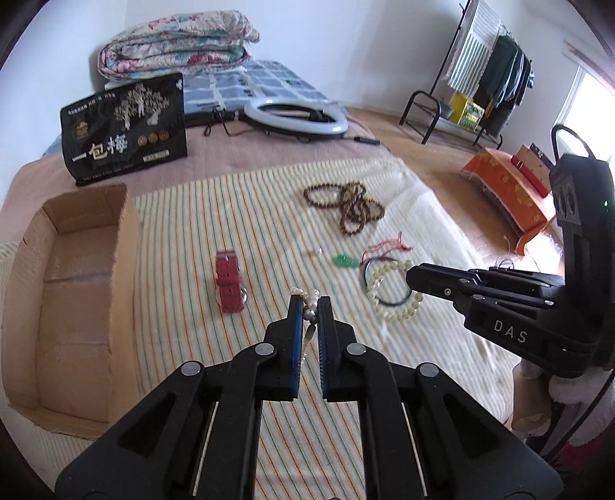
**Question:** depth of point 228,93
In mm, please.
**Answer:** About 638 mm.

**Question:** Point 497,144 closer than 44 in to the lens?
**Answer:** No.

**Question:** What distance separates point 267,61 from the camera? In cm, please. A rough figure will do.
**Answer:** About 115 cm.

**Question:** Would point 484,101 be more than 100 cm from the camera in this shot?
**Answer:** Yes.

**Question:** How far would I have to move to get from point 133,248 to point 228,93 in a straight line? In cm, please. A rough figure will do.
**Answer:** About 66 cm.

